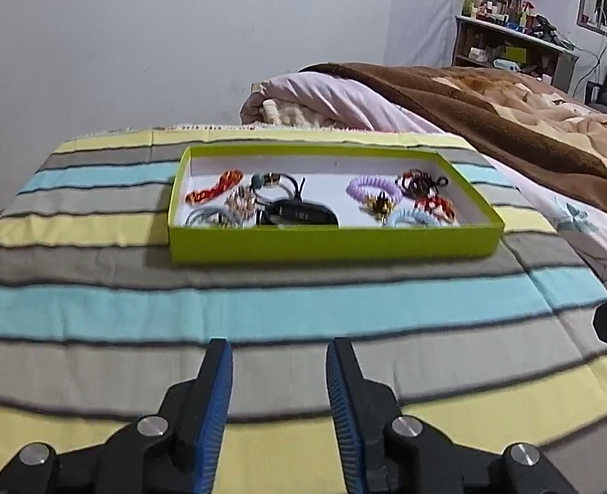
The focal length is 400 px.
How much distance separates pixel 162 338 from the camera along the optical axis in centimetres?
23.0

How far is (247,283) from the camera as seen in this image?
0.910 ft

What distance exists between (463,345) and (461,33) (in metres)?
2.51

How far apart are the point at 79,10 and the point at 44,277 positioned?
1.08 m

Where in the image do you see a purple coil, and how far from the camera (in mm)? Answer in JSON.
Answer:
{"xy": [372, 188], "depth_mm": 403}

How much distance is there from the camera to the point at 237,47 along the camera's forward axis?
1.33 meters

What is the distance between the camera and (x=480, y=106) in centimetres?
78.5

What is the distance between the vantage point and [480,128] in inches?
27.99

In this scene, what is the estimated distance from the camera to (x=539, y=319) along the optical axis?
0.27 metres

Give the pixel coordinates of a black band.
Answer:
[297,214]

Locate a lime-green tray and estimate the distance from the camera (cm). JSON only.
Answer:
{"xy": [335, 246], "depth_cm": 29.5}

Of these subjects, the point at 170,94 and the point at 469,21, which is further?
the point at 469,21

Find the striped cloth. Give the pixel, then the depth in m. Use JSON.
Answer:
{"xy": [217, 320], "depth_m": 0.248}

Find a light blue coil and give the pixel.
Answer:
(415,219)

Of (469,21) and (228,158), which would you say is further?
(469,21)

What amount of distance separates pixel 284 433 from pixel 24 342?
175 millimetres

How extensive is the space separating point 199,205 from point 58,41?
3.361 ft

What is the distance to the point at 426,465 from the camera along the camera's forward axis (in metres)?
0.07

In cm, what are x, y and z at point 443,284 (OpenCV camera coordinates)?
(10.8, 2.9, 29.6)

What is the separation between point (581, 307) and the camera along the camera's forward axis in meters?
0.28

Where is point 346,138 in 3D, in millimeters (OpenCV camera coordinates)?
(58, -141, 507)

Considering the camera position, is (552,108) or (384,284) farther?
(552,108)
